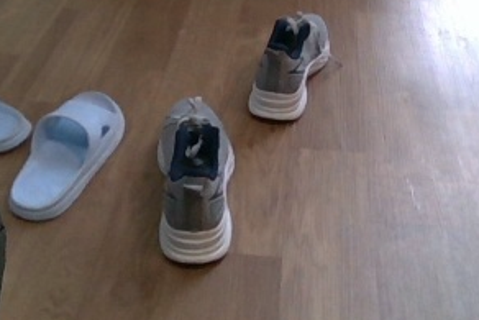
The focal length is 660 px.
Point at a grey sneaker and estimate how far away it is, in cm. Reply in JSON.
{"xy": [297, 46], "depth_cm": 97.1}
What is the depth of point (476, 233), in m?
0.788
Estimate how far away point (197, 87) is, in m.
1.063
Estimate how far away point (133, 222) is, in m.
0.813
